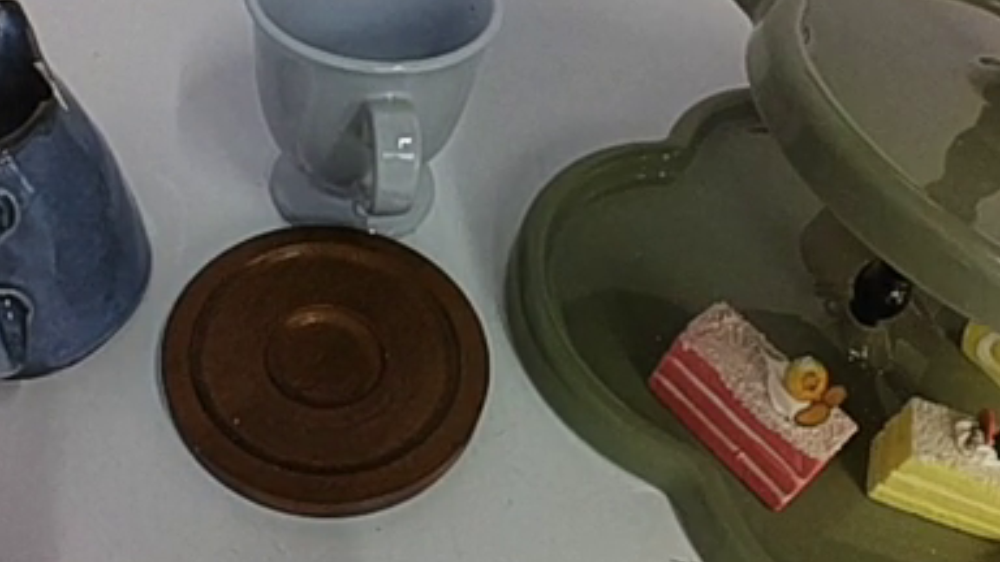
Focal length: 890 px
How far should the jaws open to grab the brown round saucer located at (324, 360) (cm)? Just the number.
10.8
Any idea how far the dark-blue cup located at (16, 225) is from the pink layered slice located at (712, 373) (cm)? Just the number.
22.3
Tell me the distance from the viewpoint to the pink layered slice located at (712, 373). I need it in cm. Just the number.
28.7
